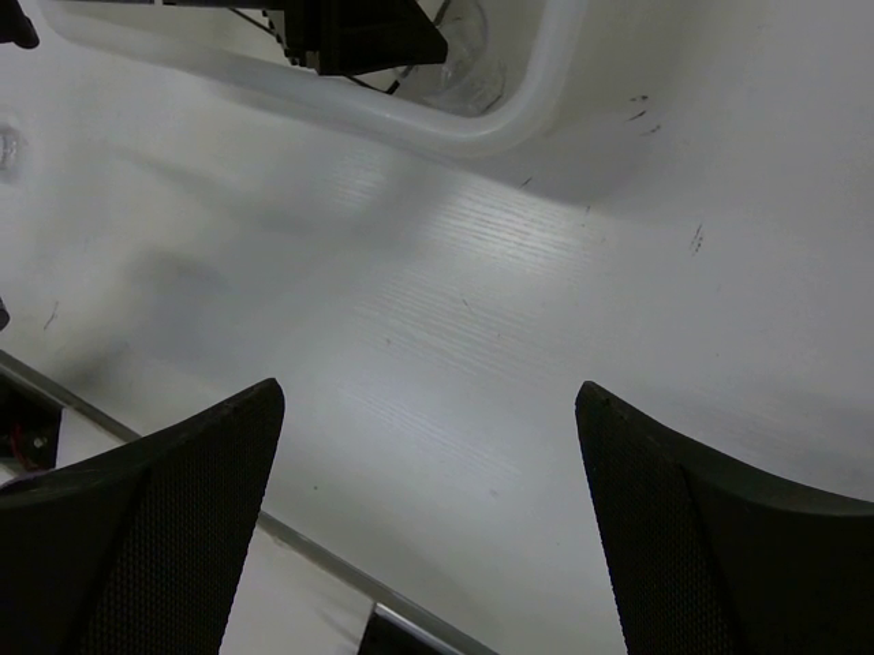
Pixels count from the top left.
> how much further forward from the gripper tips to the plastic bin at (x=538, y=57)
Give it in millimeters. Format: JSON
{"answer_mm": 162}
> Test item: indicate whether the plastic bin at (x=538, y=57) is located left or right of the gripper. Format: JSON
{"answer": "right"}
